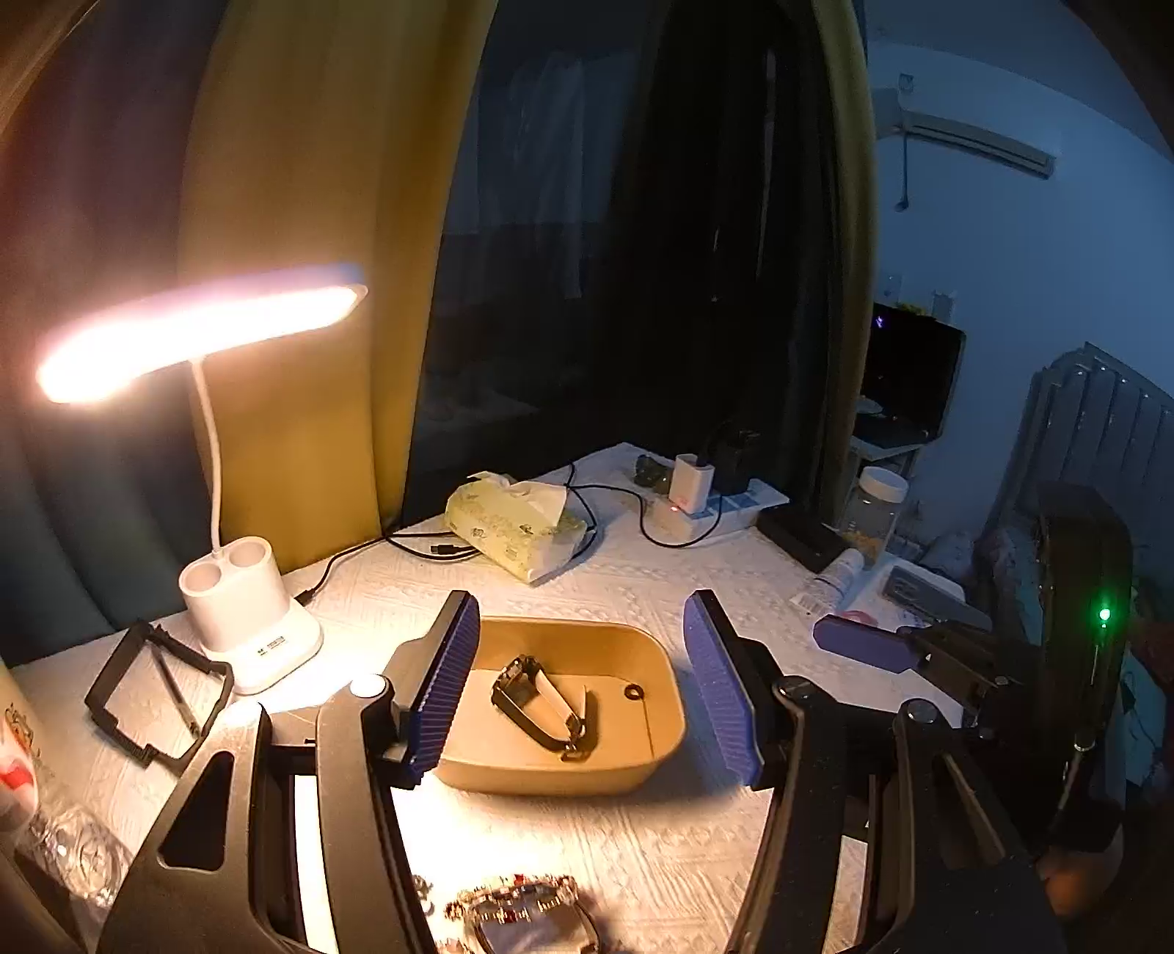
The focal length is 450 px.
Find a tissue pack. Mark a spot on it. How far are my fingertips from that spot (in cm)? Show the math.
Where the fingertips would meet: pixel (579, 597), depth ~ 13.1 cm
Tissue pack: pixel (514, 525), depth ~ 40.6 cm
Forward = object depth - fingertip depth = 40.6 - 13.1 = 27.5 cm
Right of the fingertips ~ -6.0 cm
Down from the fingertips ~ 0.7 cm
Straight-line distance = sqrt(forward**2 + right**2 + down**2) = sqrt(27.5**2 + (-6.0)**2 + 0.7**2) = 28.2 cm
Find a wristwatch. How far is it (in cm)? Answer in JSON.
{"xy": [547, 705], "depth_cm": 28.6}
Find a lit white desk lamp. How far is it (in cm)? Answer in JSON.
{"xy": [250, 610], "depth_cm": 27.3}
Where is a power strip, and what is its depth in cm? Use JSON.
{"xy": [703, 521], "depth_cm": 50.6}
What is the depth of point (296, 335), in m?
0.28
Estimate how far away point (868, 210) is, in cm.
70.8
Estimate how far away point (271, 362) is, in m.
0.28
